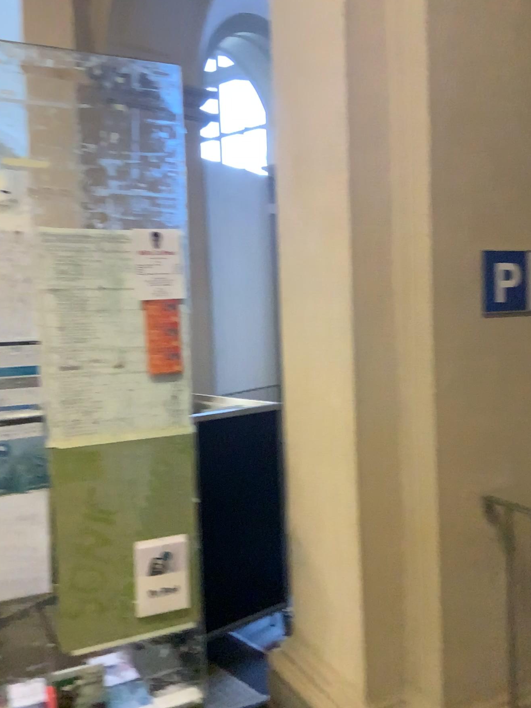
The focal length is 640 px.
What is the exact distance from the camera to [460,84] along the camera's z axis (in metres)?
2.07

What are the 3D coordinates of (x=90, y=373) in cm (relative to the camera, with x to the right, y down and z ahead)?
(-51, 6, 188)

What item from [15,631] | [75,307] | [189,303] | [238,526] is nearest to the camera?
[75,307]

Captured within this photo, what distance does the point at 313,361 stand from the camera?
7.96 ft

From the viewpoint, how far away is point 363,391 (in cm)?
217

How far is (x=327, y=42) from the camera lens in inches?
87.2

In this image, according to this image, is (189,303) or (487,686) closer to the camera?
(487,686)

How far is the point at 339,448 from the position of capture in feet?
7.56

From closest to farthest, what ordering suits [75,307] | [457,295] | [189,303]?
[75,307] → [457,295] → [189,303]

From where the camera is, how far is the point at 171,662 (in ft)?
7.33

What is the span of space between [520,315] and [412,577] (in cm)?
99

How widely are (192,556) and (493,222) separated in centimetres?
148

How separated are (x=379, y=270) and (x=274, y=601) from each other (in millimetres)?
1854

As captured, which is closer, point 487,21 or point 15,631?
point 487,21

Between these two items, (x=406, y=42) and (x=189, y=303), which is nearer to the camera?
(x=406, y=42)

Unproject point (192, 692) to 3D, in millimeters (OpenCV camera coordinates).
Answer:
(-241, 1117, 2129)

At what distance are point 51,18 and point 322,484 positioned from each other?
3383mm

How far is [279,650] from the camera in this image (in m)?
2.75

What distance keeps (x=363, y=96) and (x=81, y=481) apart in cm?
153

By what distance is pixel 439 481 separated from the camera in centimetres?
212

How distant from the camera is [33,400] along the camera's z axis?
5.96 feet

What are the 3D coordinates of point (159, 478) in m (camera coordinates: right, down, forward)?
(-0.33, 0.38, 1.98)

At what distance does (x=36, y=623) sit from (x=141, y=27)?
3.62 m
